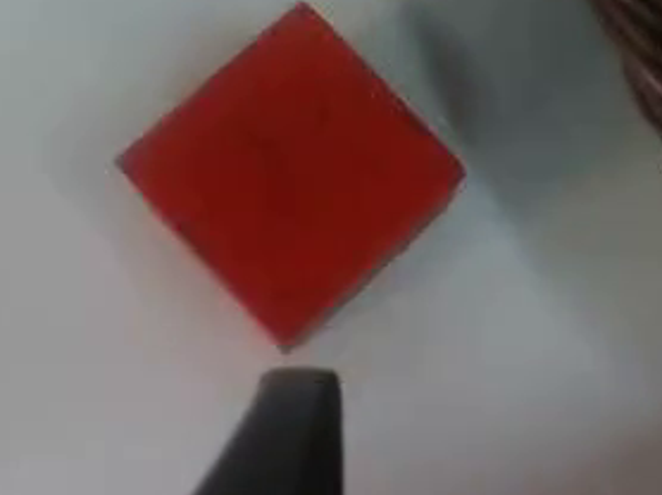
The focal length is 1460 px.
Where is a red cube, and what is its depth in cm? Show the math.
Pixel: (294, 172)
Edges: (209, 80), (380, 266)
Apparent span = sqrt((380 - 209)^2 + (266 - 80)^2) = 253 px
True span ≈ 4.9 cm
Distance from the camera = focal length * true span / apparent span = 1460 * 4.9 / 253 = 28.3 cm
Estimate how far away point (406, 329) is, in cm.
31.7
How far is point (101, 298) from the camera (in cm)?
31.7
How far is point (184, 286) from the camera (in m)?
0.319
